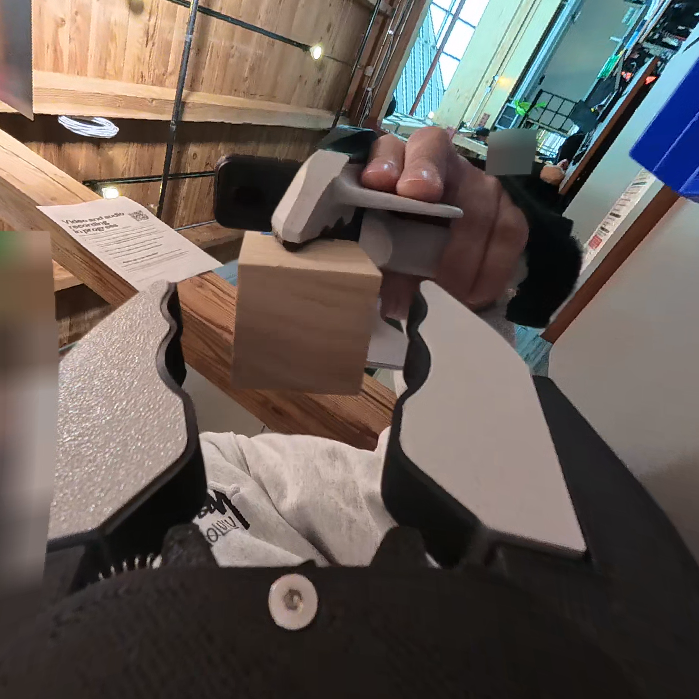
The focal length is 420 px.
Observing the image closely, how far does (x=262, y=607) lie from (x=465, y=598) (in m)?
0.024

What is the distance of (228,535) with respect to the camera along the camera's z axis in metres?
0.340

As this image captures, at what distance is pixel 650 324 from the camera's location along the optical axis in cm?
44.1

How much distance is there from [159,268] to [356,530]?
2.877ft

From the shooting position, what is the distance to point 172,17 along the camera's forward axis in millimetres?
2508

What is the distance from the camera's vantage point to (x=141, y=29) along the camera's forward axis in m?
2.374

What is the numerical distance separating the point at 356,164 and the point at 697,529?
0.248 metres

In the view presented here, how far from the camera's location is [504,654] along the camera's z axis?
0.052 meters

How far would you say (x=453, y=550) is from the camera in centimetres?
7.3

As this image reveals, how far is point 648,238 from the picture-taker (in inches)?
23.75

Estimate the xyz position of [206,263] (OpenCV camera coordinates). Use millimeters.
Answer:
(-404, -243, 1102)

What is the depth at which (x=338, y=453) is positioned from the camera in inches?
17.75

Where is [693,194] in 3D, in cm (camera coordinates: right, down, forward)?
(26.4, -12.6, 36.4)

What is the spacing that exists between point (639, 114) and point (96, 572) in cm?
173.4

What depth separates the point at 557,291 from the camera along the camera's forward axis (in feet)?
0.691

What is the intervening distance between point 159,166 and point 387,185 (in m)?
3.663

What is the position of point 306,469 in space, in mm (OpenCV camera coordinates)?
(-47, 110, 414)
